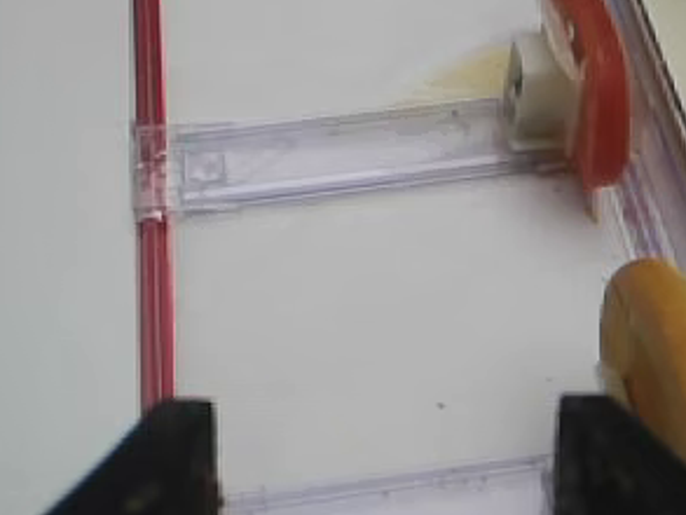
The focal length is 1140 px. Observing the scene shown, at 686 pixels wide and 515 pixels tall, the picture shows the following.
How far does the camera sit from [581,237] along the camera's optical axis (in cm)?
38.7

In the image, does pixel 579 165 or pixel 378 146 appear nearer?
pixel 579 165

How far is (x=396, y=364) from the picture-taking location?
0.365m

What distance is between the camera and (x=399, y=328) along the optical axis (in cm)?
37.2

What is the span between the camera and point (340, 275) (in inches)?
15.12

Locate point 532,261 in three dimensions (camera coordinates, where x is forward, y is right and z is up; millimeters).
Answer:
(383, 64, -1)

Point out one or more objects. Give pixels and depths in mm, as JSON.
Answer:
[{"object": "thin red rod", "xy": [141, 78], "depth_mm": 434}]

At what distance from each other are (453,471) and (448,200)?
99 millimetres

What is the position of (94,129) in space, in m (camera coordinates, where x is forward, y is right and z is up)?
(0.421, -0.091, 0.047)

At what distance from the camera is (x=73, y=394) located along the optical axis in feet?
1.200

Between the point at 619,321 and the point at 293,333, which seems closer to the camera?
the point at 619,321

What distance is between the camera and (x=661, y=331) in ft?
0.876

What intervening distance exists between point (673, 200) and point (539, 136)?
0.051 meters

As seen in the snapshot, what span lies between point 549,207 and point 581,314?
0.043m

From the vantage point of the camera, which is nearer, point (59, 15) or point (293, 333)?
point (293, 333)

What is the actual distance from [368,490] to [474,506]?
3.1 cm

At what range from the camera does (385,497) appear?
343 mm

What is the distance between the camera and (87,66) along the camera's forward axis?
17.25 inches
